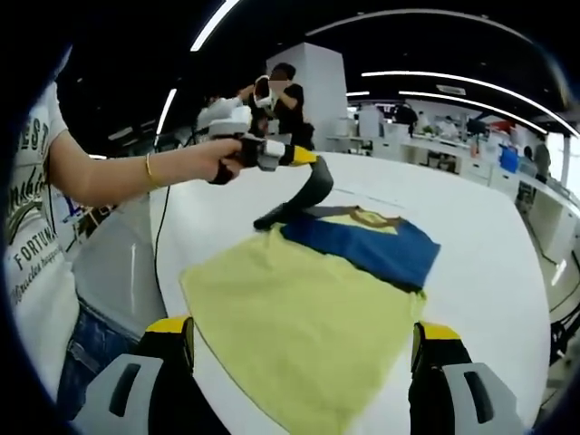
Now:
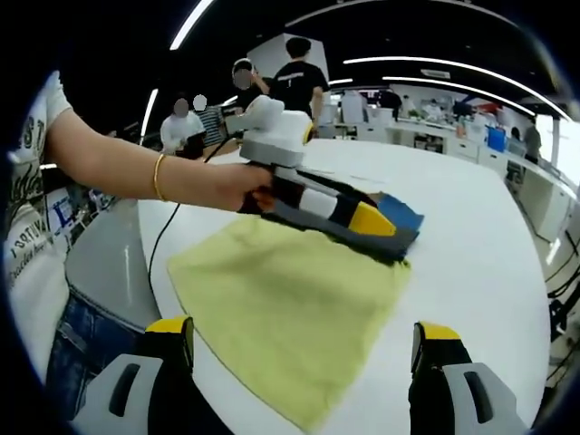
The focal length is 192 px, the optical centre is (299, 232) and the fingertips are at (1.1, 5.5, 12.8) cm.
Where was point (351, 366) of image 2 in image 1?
[365, 391]
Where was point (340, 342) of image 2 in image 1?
[357, 367]
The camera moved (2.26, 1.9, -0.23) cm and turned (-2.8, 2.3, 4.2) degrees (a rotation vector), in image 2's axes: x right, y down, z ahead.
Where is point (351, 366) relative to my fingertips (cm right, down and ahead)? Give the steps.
In image 1: (365, 391)
Lens distortion: too large to triangulate
Depth ≈ 14.8 cm
Right of the camera ≈ 5.0 cm
Down from the camera ≈ 12.9 cm
From the fingertips = (right, down, depth) − fingertips = (5.0, 12.9, 14.8) − (1.1, 5.5, 12.8) = (3.9, 7.4, 2.0) cm
Between the fingers? no
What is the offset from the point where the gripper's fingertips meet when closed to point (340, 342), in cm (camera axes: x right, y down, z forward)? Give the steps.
In image 1: (357, 367)
Lens distortion: too large to triangulate
Depth ≈ 17.2 cm
Right of the camera ≈ 4.2 cm
Down from the camera ≈ 11.2 cm
From the fingertips = (right, down, depth) − fingertips = (4.2, 11.2, 17.2) − (1.1, 5.5, 12.8) = (3.1, 5.7, 4.4) cm
Between the fingers? no
